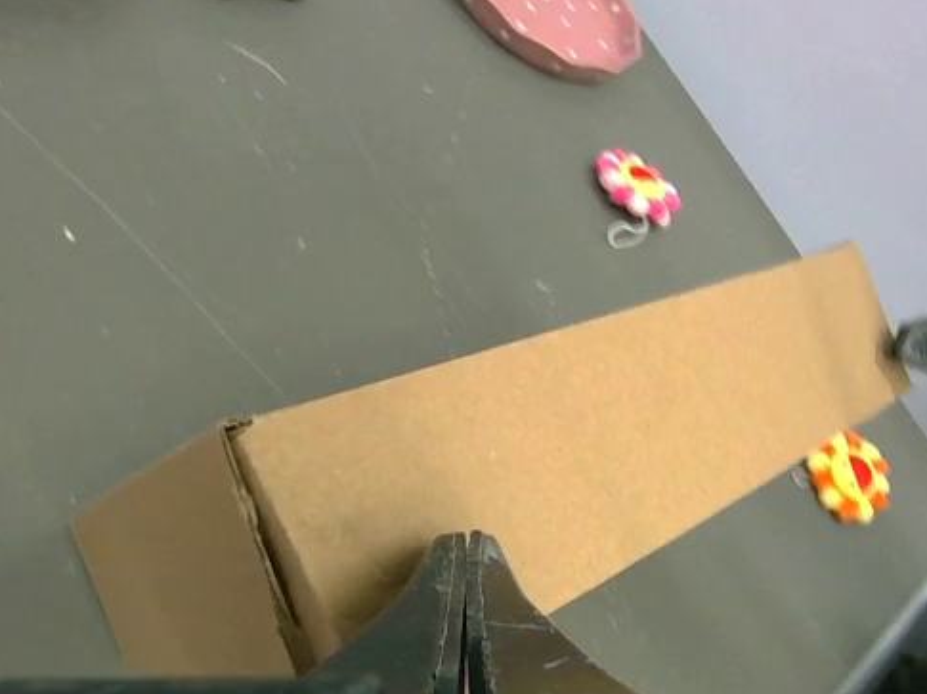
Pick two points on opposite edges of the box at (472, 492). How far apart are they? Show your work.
Real span ≈ 30.8 cm
Edge pixels: (101, 598), (903, 370)
Span in the image = √((903 − 101)² + (598 − 370)²) = 834 px
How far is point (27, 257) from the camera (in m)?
0.326
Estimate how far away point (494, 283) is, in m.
0.463
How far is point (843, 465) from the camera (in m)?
0.533
